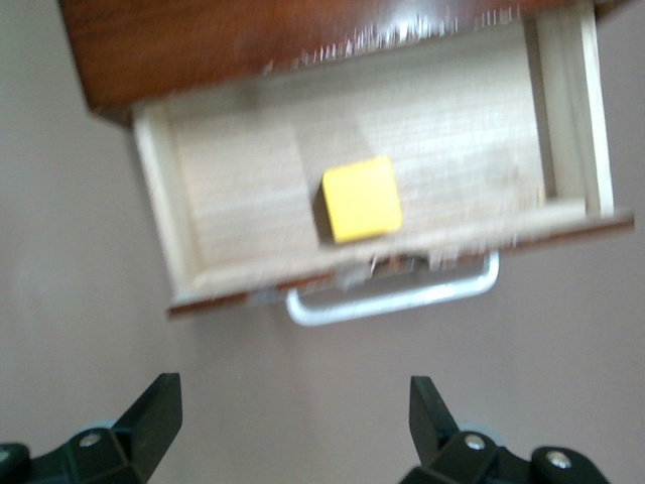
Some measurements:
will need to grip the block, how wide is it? 0.051 m
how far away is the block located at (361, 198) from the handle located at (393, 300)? 0.111 m
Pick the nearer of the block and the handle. The block
